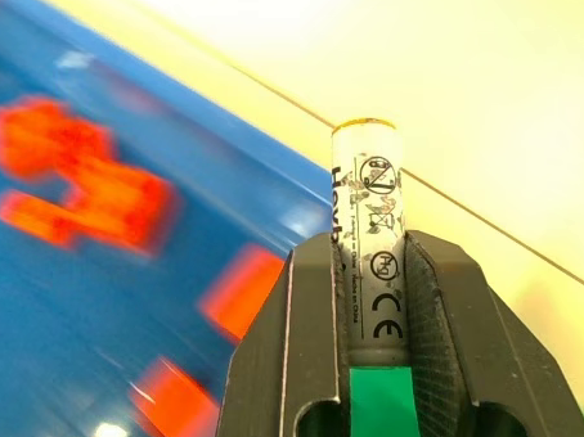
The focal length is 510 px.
- sensor-to-spot at pixel column 273, row 297 distance: 7.4 cm.
- depth of the held battery: 9.0 cm.
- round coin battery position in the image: Can't see any round coin battery.
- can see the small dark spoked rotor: N.
- the spot at pixel column 146, row 307 camera depth: 20.5 cm.
